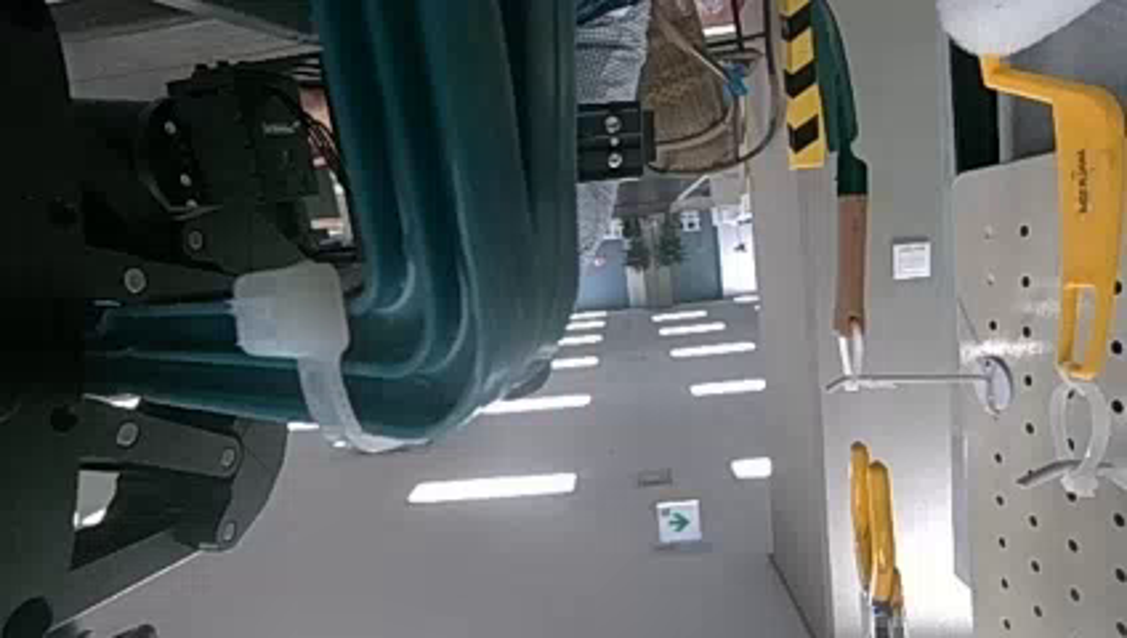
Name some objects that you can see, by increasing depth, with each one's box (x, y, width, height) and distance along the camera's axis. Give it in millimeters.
yellow-handled tool: [981, 56, 143, 324], 182 mm
white pegboard: [954, 154, 173, 484], 334 mm
yellow-handled tool: [869, 463, 27, 175], 354 mm
brown woven basket: [641, 0, 95, 173], 1620 mm

